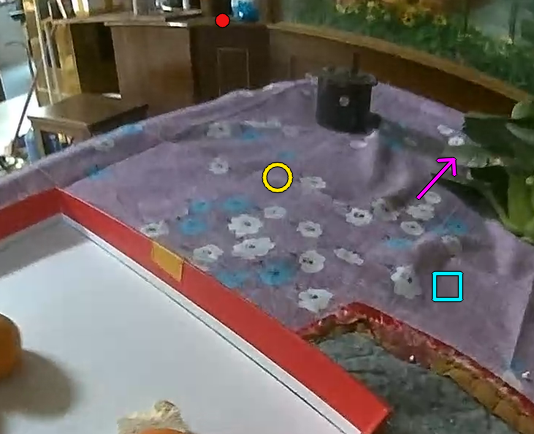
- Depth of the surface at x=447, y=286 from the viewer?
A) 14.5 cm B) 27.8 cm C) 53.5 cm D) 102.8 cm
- B
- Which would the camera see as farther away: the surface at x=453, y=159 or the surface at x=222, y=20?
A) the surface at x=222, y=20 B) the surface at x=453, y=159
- A
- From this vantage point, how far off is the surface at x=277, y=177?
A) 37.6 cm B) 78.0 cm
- A
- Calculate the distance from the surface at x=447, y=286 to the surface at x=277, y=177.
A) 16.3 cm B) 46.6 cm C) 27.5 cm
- A
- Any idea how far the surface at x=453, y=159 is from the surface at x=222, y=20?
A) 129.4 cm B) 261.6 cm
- A
